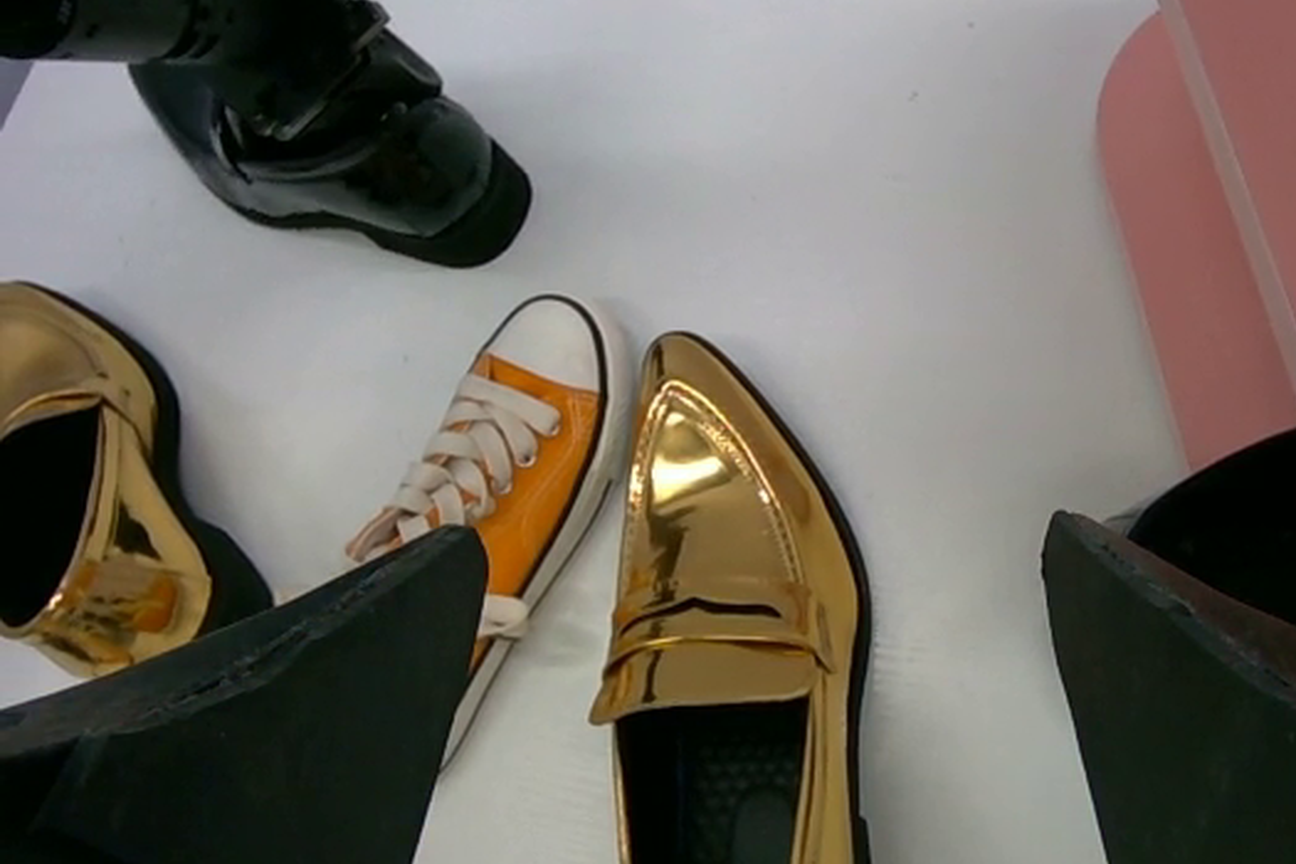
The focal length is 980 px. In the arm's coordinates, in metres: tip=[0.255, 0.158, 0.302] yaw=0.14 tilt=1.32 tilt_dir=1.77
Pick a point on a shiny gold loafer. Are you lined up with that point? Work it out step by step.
Shiny gold loafer: at (736, 650)
Where the gripper would land if lowered vertically: (950, 744)
Offset right in the image ≈ -0.066 m
Offset up in the image ≈ 0.026 m
Image right, in the arm's axes = (cos(yaw), sin(yaw)) = (cos(0.14), sin(0.14)) = (0.990, 0.140)
Image up, in the arm's axes = (-sin(yaw), cos(yaw)) = (-0.140, 0.990)
Move = offset right × image right + offset up × image up = -0.066 × (0.990, 0.140) + 0.026 × (-0.140, 0.990) = (-0.069, 0.016) m
Goal = tip + move = (0.255, 0.158) + (-0.069, 0.016) = (0.186, 0.174) m
Length of the move = √((-0.069)² + 0.016²) = 0.071 m
Lined up (within 0.02 m)? 0.071 ≥ 0.02, so no
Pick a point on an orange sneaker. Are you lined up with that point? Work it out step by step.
Orange sneaker: at (519, 465)
Where the gripper would land if lowered vertically: (950, 744)
Offset right in the image ≈ -0.177 m
Offset up in the image ≈ 0.119 m
Image right, in the arm's axes = (cos(yaw), sin(yaw)) = (cos(0.14), sin(0.14)) = (0.990, 0.140)
Image up, in the arm's axes = (-sin(yaw), cos(yaw)) = (-0.140, 0.990)
Move = offset right × image right + offset up × image up = -0.177 × (0.990, 0.140) + 0.119 × (-0.140, 0.990) = (-0.192, 0.093) m
Goal = tip + move = (0.255, 0.158) + (-0.192, 0.093) = (0.063, 0.251) m
Length of the move = √((-0.192)² + 0.093²) = 0.213 m
Lined up (within 0.02 m)? 0.213 ≥ 0.02, so no
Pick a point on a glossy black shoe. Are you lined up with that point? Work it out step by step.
Glossy black shoe: at (408, 174)
Where the gripper would land if lowered vertically: (950, 744)
Offset right in the image ≈ -0.238 m
Offset up in the image ≈ 0.268 m
Image right, in the arm's axes = (cos(yaw), sin(yaw)) = (cos(0.14), sin(0.14)) = (0.990, 0.140)
Image up, in the arm's axes = (-sin(yaw), cos(yaw)) = (-0.140, 0.990)
Move = offset right × image right + offset up × image up = -0.238 × (0.990, 0.140) + 0.268 × (-0.140, 0.990) = (-0.273, 0.232) m
Goal = tip + move = (0.255, 0.158) + (-0.273, 0.232) = (-0.018, 0.390) m
Length of the move = √((-0.273)² + 0.232²) = 0.358 m
Lined up (within 0.02 m)? 0.358 ≥ 0.02, so no
